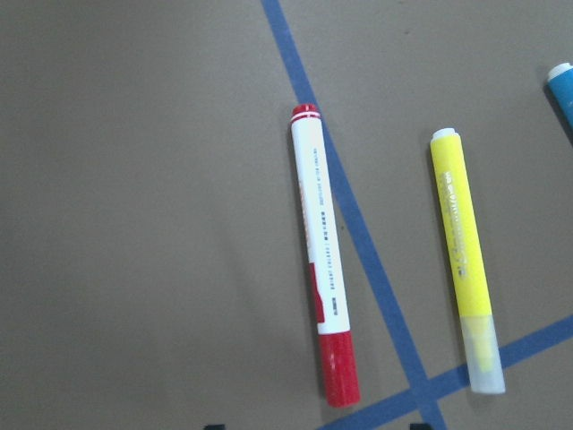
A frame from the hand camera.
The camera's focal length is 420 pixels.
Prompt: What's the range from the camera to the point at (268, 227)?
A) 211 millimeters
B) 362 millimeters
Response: A

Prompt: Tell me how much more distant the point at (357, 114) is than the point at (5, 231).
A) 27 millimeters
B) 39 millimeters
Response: B

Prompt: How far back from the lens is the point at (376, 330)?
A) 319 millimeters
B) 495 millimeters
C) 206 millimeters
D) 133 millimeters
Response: C

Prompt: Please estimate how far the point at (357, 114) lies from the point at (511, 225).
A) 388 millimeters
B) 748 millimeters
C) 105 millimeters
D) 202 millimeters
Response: C

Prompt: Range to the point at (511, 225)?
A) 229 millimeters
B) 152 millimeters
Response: A

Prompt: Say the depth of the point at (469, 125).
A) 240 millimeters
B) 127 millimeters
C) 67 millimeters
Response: A

